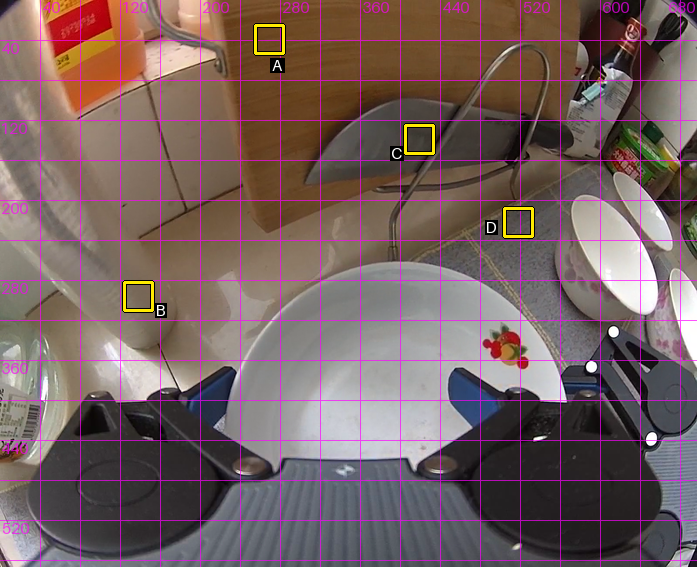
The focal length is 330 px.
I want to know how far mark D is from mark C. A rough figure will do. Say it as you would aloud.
One hundred fifty millimetres.
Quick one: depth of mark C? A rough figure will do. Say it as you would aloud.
One hundred fifty-seven millimetres.
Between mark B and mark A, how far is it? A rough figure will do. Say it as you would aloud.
One hundred thirty millimetres.
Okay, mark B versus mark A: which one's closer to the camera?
Mark A.
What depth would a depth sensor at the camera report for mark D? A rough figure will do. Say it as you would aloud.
Two hundred fifty-three millimetres.
